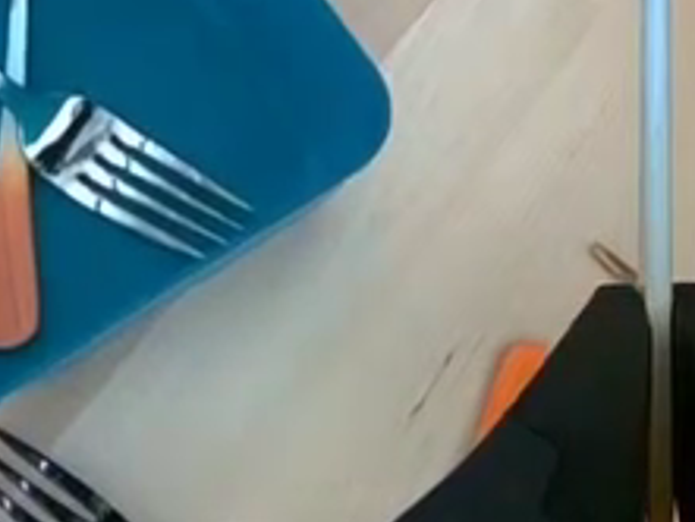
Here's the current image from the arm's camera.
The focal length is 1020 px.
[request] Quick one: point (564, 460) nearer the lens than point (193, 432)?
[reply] yes
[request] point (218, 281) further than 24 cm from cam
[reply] yes
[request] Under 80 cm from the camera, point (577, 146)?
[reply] yes
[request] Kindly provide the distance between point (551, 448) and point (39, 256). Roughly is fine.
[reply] 25 cm
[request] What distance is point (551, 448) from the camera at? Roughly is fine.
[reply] 7 cm
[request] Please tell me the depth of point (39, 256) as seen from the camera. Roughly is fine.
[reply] 30 cm
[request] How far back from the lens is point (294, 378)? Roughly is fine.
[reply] 31 cm
